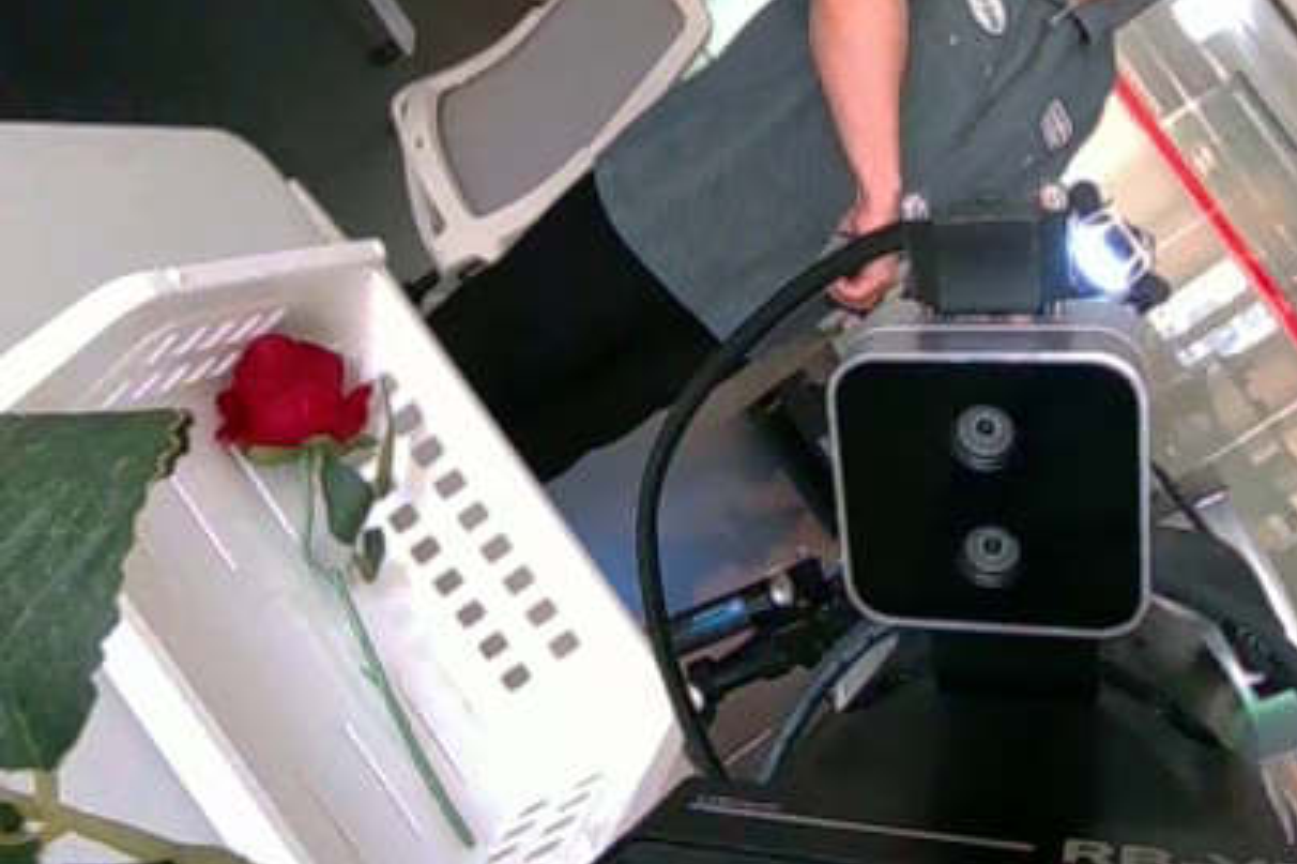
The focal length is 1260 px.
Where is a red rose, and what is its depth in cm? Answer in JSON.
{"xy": [274, 387], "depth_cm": 73.2}
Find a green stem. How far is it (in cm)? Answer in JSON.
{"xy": [313, 464], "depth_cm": 74.6}
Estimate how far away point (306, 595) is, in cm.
72.0
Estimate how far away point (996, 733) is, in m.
0.200
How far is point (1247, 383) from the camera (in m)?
5.463
